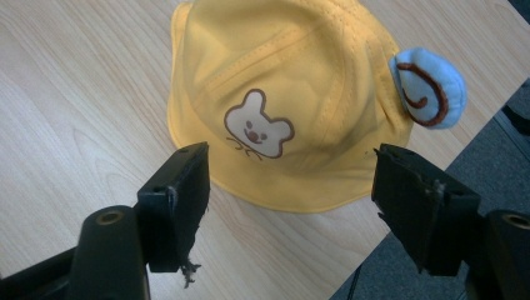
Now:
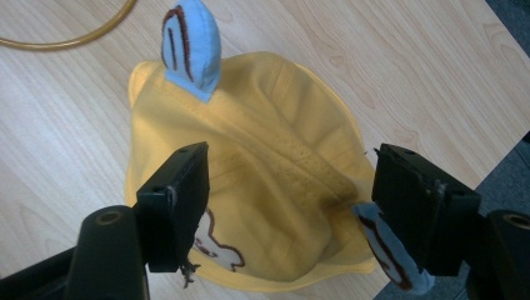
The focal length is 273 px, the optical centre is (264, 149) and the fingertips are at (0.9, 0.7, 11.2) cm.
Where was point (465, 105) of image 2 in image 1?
[467, 54]
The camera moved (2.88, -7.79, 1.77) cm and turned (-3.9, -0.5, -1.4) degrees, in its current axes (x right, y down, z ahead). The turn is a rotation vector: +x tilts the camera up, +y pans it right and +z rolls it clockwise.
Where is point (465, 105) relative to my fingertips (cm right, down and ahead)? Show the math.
Same point in image 1: (467, 54)
Lens distortion: small
With the camera's turn undone = (467, 54) rotated by (3.9, 0.5, 1.4) degrees = (479, 37)
Disparity in y = 37 - 105 = -68 px
Pixels from centre = 37 - 149 = -112 px
Depth = (focal length * move down - pixels from centre * move ahead) / disparity = (273 * (-7.79) - (-112) * 1.77) / (-68) = (-2126.67 - (-198.24)) / (-68) = -1928.43 / (-68) = 28.4 cm
Right of the camera ≈ 21.2 cm
Down from the camera ≈ -4.6 cm
From the fingertips = (right, down, depth) - fingertips = (21.2, -4.6, 28.4) - (0.9, 0.7, 11.2) = (20.3, -5.3, 17.2) cm
Between the fingers? no
